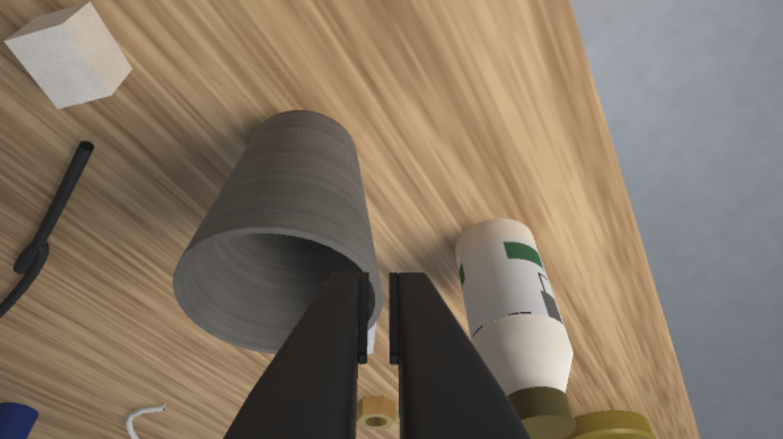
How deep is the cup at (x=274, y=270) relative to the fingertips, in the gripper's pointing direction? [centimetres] Around 8.2cm.
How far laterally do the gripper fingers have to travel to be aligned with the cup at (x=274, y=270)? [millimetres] 49mm left.
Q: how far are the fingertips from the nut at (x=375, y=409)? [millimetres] Around 363mm.
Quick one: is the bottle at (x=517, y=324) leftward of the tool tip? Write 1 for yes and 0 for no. 0
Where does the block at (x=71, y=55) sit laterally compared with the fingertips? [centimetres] 12.3cm left.
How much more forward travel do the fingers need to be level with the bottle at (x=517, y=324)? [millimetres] Around 65mm.
